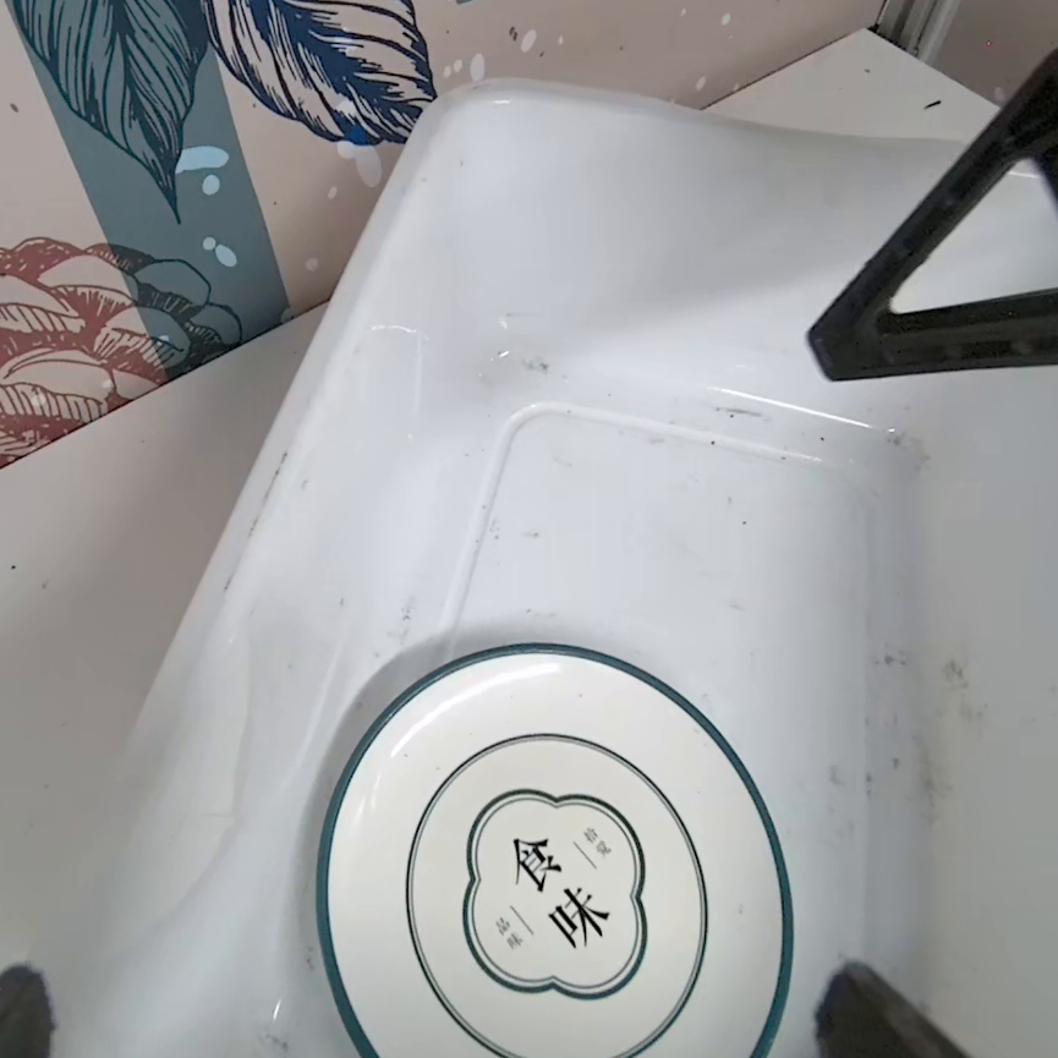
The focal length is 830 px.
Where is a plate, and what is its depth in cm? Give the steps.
Location: (551, 859)
Endpoints: (318, 915), (790, 915)
Apparent size = 790 - 318 = 472 px
Real size ≈ 18.2 cm
Depth = focal length × real size / apparent size = 830 × 18.2 / 472 = 32.0 cm
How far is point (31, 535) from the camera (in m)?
0.444
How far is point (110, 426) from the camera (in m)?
0.480
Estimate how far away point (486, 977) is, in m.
0.317
